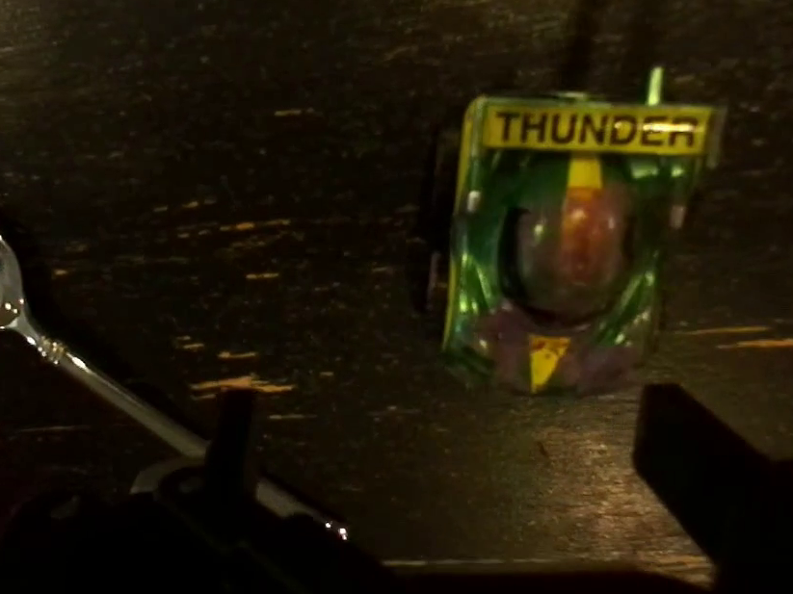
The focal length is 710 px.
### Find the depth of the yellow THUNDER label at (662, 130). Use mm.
151 mm.

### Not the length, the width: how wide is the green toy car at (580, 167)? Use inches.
2.0 in

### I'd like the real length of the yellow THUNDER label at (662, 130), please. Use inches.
Roughly 1.8 in.

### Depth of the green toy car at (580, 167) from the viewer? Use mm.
The depth is 157 mm.

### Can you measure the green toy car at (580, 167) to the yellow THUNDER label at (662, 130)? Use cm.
Roughly 1.8 cm.

